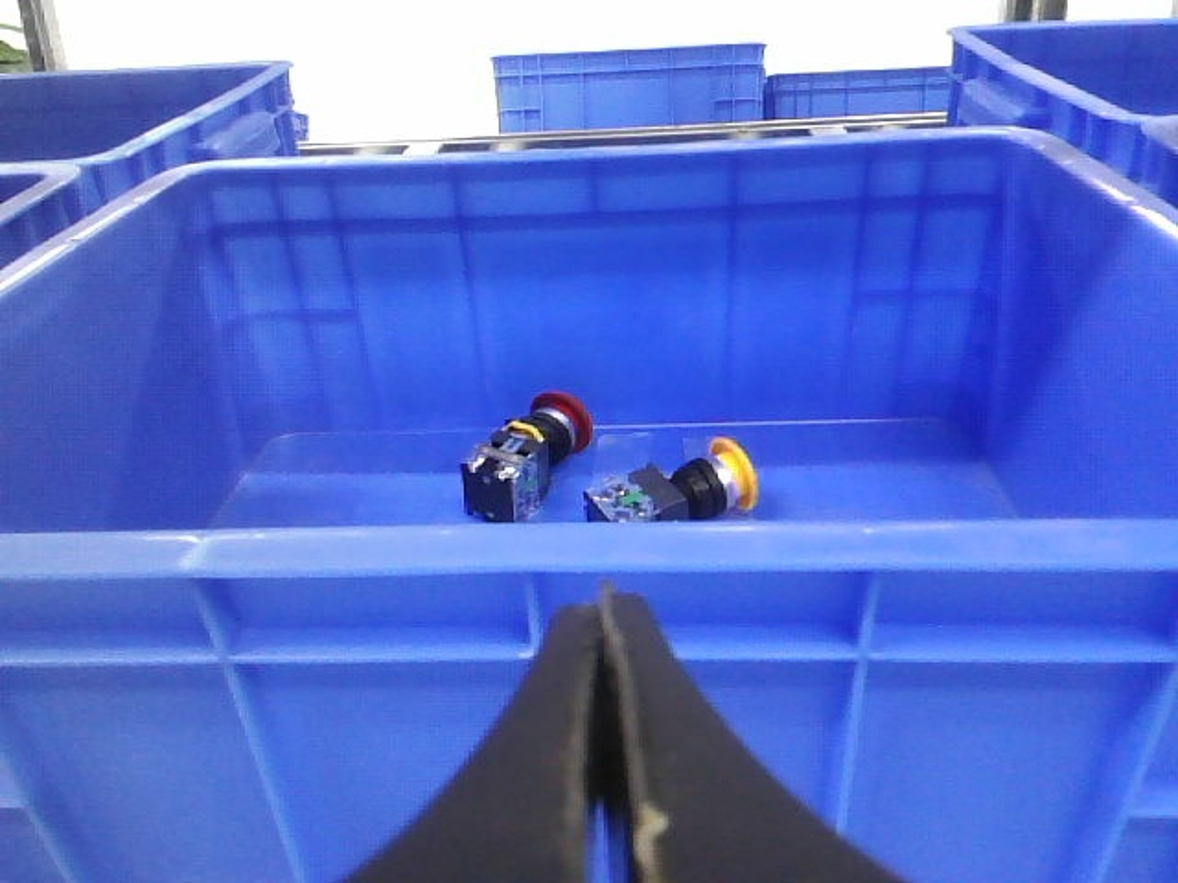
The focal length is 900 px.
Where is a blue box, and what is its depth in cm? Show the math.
Pixel: (685, 83)
Edges: (497, 95), (762, 81)
Size in pixels = sqrt((762 - 497)^2 + (95 - 81)^2) = 265 px
Actual size: about 41.7 cm
Depth = focal length * actual size / size in pixels = 900 * 41.7 / 265 = 141.6 cm
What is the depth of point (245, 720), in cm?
20.4
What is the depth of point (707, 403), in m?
0.514
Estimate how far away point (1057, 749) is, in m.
0.209
